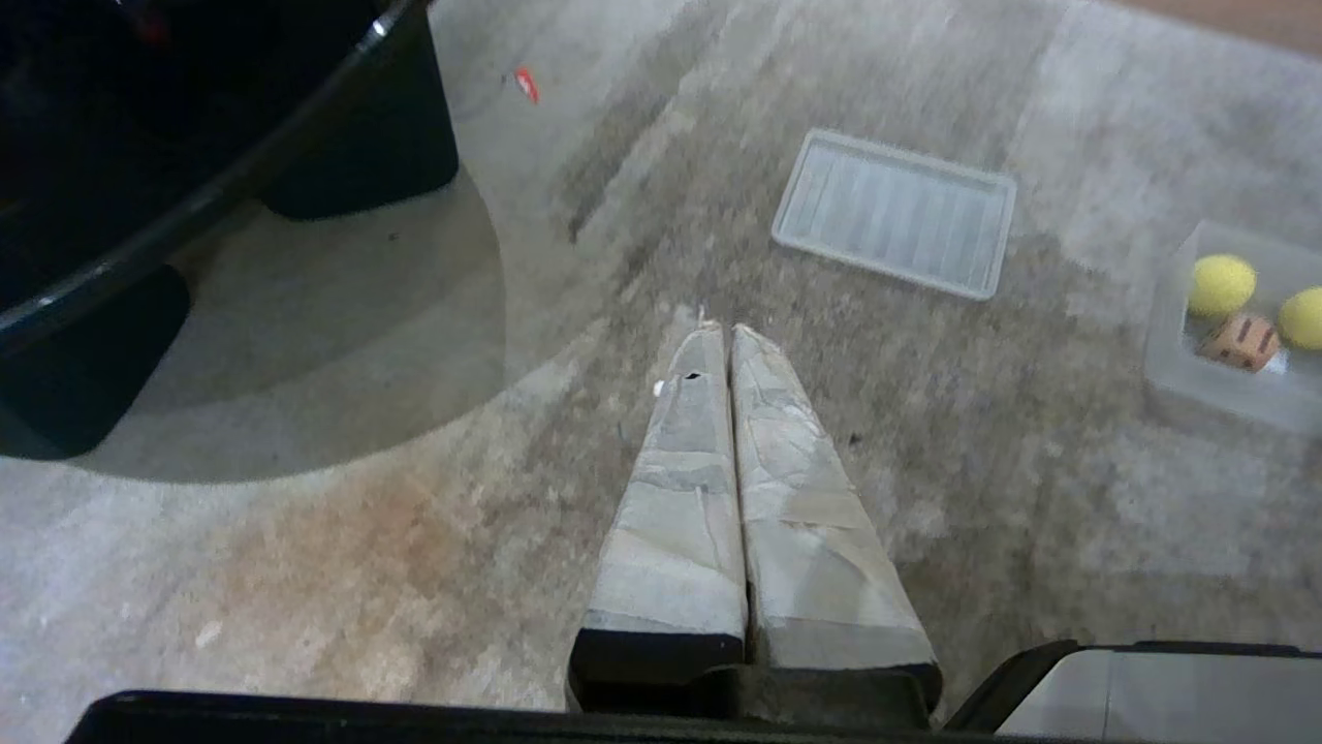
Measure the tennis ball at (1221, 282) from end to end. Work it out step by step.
True size ≈ 6.5 cm
Edge pixels: (1221, 254), (1221, 315)
Size in pixels = 315 − 254 = 61 px
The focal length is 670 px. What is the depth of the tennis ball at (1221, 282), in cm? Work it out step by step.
Distance from the camera = focal length × true size / size in pixels = 670 × 6.5 / 61 = 71.4 cm
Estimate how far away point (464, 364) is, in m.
0.753
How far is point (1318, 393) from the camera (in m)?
0.705
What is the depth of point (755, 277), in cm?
78.2
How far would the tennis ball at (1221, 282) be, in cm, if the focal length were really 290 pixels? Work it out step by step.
Distance from the camera = focal length × true size / size in pixels = 290 × 6.5 / 61 = 30.9 cm
